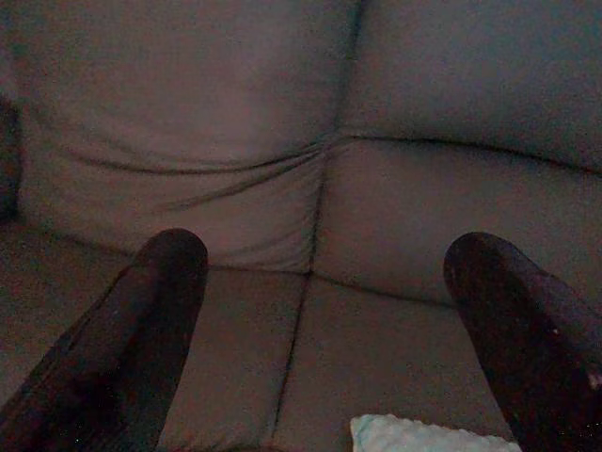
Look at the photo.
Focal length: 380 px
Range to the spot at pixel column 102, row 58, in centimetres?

44.7

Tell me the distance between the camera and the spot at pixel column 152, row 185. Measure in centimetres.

49.1

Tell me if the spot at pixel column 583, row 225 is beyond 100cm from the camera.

no

